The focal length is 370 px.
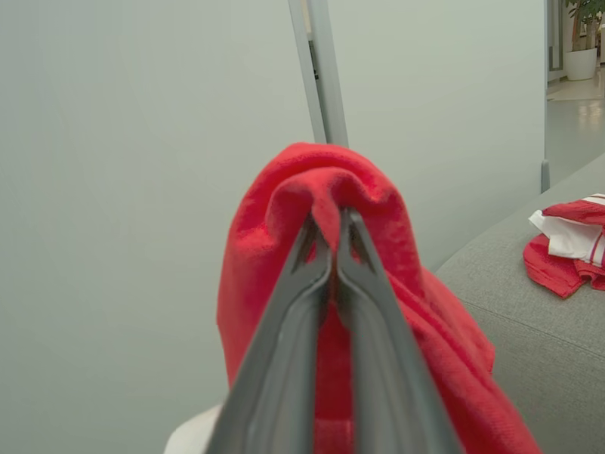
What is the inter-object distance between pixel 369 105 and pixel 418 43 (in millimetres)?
199

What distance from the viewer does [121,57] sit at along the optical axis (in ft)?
1.61

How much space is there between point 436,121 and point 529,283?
1.661 ft

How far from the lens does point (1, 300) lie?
473mm

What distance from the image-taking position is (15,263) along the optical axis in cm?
47.3

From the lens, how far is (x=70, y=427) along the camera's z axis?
0.55 m

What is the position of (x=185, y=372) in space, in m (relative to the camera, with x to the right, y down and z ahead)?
(-0.191, 0.239, 0.639)

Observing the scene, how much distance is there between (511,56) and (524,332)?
88.4 centimetres

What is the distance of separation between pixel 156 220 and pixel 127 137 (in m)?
0.13

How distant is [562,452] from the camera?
0.41 metres

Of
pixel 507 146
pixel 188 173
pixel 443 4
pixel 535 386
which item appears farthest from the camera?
pixel 507 146

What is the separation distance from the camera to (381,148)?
78.5 cm

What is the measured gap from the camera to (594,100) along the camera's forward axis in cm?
311.9

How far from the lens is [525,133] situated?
111.1 cm

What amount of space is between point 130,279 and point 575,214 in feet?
2.01

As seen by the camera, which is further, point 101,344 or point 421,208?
point 421,208

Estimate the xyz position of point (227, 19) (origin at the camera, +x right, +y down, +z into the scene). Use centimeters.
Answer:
(-11.4, -32.0, 55.5)

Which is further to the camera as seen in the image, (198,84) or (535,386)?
(198,84)

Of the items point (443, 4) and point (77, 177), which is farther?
point (443, 4)

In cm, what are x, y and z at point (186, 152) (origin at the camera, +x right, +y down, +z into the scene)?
(-17.4, -11.3, 56.6)

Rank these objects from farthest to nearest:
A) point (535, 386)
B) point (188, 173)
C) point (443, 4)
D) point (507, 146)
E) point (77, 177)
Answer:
1. point (507, 146)
2. point (443, 4)
3. point (188, 173)
4. point (77, 177)
5. point (535, 386)

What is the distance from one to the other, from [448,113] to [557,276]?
551mm

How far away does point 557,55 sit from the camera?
12.826ft
